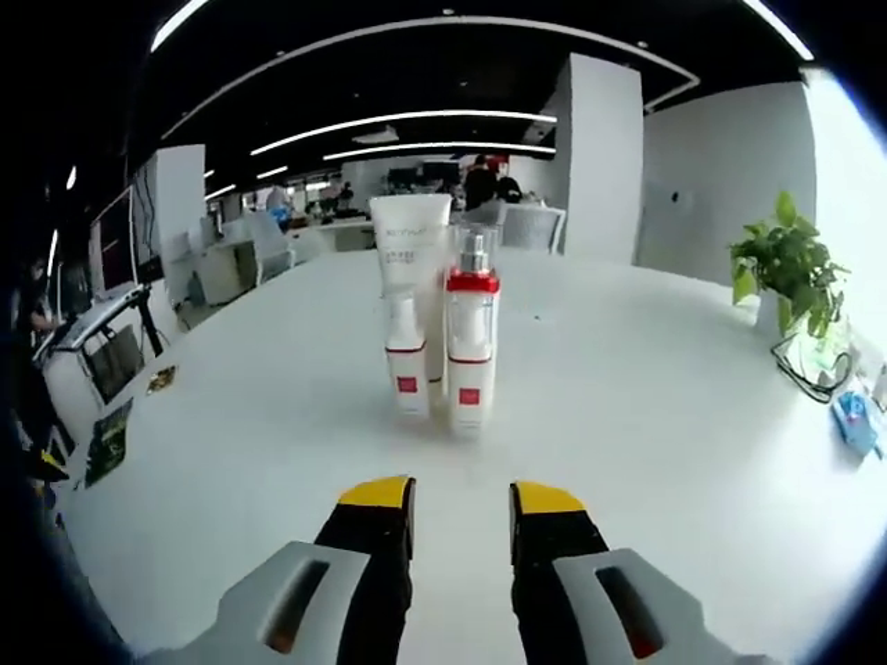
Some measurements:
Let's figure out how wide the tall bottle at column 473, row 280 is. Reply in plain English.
It measures about 1.3 inches.
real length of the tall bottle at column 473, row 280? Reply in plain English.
Approximately 6.2 inches.
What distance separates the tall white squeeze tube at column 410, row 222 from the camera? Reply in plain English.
Approximately 7.5 inches.
